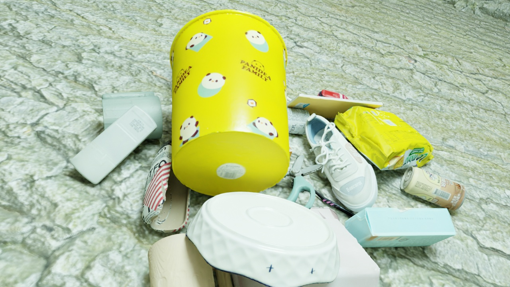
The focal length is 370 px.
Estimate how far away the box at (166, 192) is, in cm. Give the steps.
Edge pixels: (170, 141), (162, 232)
True span ≈ 15.3 cm
Span in the image = √((170 − 162)² + (232 − 141)²) = 91 px
Depth = focal length × true span / span in the image = 370 × 15.3 / 91 = 62.2 cm
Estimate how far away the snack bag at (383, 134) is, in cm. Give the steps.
Edge pixels: (351, 107), (420, 167)
True span ≈ 20.5 cm
Span in the image = √((420 − 351)² + (167 − 107)²) = 91 px
Depth = focal length × true span / span in the image = 370 × 20.5 / 91 = 83.4 cm
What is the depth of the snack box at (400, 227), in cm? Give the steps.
Edge pixels: (345, 226), (454, 226)
True span ≈ 19.2 cm
Span in the image = 454 − 345 = 109 px
Depth = focal length × true span / span in the image = 370 × 19.2 / 109 = 65.2 cm
